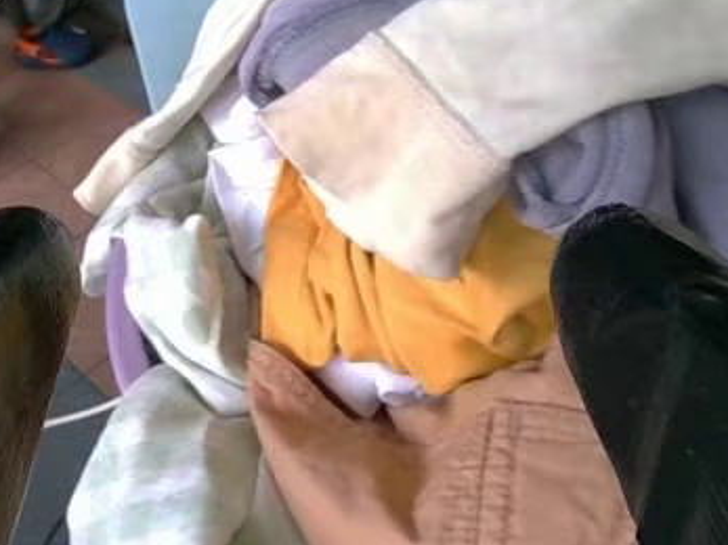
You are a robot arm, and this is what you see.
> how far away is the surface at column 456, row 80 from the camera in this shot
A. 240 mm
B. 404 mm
A
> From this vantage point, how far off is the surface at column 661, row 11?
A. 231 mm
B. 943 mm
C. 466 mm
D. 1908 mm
A
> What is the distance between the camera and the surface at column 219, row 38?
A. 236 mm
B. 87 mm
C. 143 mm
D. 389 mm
D
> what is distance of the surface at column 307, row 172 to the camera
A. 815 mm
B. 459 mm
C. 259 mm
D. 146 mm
C
